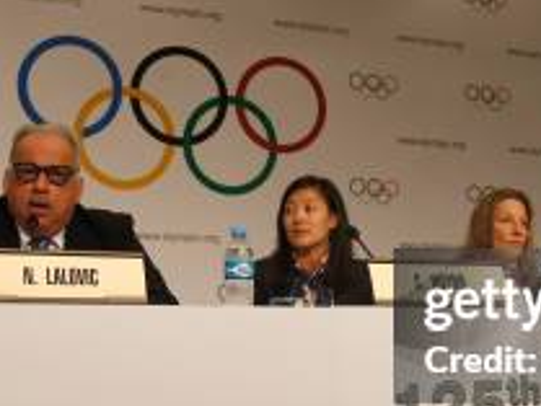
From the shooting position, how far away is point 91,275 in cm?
152

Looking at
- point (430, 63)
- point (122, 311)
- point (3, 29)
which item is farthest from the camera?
point (430, 63)

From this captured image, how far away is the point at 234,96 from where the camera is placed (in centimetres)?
422

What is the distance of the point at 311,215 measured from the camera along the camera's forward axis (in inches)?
109

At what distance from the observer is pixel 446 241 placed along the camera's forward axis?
14.6 ft

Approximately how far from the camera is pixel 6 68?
3891 mm

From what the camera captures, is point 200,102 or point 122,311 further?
point 200,102

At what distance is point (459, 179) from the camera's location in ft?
15.0

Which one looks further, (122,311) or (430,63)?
(430,63)

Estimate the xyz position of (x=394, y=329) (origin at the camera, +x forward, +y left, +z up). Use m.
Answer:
(1.48, -0.18, -0.18)

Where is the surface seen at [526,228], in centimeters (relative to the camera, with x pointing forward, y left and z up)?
(296, -73, -7)

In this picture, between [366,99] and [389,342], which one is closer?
[389,342]

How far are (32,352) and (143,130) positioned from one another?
2.79m

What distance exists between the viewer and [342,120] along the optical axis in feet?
14.5

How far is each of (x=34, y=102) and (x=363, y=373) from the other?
2730 millimetres

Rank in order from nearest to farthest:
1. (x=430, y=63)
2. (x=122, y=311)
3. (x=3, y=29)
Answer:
(x=122, y=311) → (x=3, y=29) → (x=430, y=63)

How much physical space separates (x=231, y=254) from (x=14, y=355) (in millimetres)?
860

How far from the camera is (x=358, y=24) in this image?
14.8 ft

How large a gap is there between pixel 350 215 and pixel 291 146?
39 centimetres

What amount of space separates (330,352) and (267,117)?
2879 mm

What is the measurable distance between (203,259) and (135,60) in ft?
2.77

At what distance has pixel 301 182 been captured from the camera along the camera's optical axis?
9.38ft

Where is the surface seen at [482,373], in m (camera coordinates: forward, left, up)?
(1.52, -0.31, -0.25)
